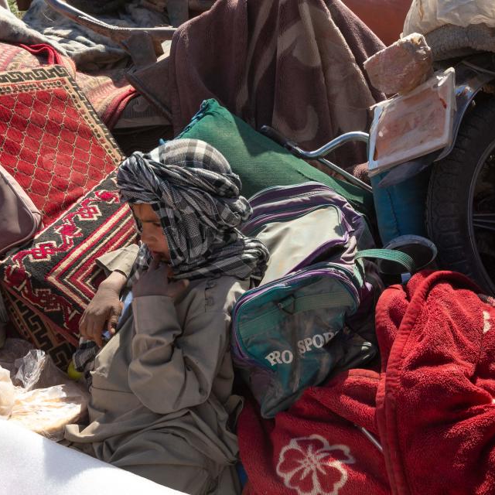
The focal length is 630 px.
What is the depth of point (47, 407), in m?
2.125
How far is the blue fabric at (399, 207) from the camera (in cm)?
226.0
